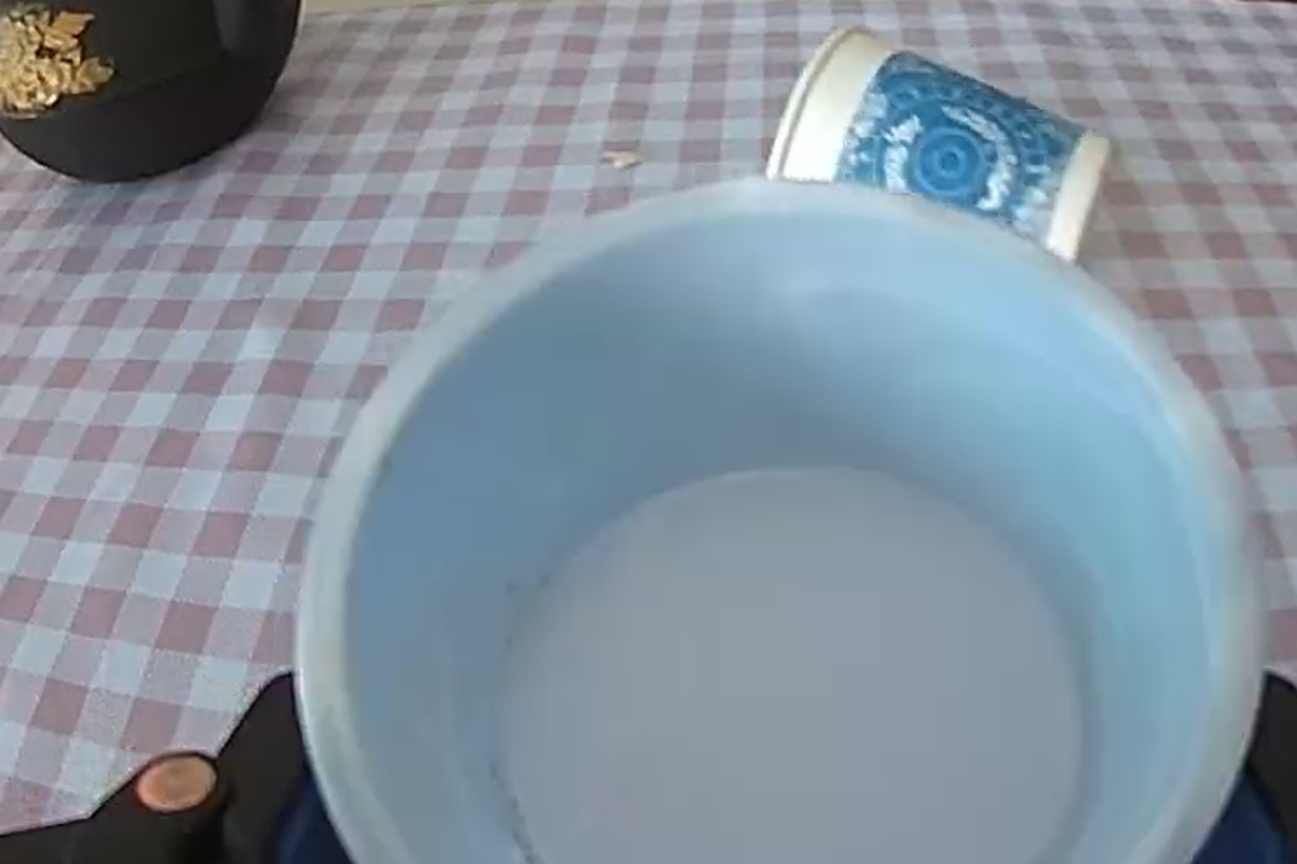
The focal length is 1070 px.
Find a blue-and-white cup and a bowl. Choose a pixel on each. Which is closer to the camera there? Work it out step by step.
Blue-and-white cup: pixel (875, 117), depth ~ 28.0 cm
Bowl: pixel (779, 595), depth ~ 11.6 cm
Comparison: 11.6 < 28.0
Closer to the camera: bowl
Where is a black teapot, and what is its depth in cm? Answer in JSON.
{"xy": [141, 21], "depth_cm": 32.6}
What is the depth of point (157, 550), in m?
0.241
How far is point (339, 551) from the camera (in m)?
0.084
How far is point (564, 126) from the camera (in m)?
0.391
